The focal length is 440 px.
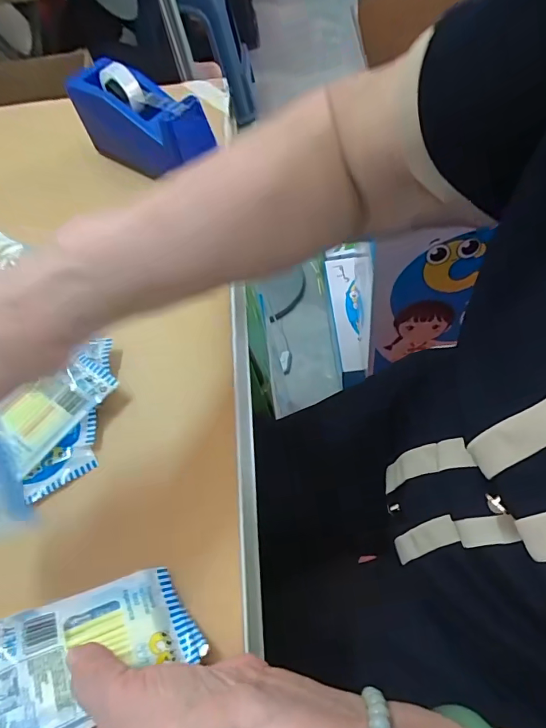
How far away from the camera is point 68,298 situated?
0.22 meters

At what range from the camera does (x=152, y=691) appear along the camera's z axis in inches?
6.93

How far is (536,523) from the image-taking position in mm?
205

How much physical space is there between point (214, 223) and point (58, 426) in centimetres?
18.7

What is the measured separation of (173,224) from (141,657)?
23.8 cm

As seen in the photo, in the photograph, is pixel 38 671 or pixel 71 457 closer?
pixel 38 671

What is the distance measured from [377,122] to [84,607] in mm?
345

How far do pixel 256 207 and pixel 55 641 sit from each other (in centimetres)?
27.3

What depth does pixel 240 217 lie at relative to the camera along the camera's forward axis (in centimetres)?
29.0

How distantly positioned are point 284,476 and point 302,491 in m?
0.03

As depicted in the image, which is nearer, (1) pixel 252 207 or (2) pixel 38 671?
(2) pixel 38 671

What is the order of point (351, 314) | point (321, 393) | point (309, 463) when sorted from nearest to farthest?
1. point (309, 463)
2. point (351, 314)
3. point (321, 393)

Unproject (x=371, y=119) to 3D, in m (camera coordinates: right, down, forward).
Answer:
(0.065, -0.152, 0.300)

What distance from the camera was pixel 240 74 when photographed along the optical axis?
5.679 ft

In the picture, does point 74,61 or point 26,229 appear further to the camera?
point 74,61

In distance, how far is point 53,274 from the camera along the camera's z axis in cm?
21.7

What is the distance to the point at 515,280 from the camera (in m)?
0.23

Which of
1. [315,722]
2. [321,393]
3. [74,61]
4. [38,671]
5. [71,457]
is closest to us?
[315,722]

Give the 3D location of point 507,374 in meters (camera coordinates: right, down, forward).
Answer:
(0.136, 0.007, 0.241)

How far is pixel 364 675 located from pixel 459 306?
1.602ft

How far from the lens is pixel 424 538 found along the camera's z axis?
31.6cm

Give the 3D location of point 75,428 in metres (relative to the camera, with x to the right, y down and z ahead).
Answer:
(-0.144, 0.051, 0.336)

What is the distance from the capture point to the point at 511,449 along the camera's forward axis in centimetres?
22.4
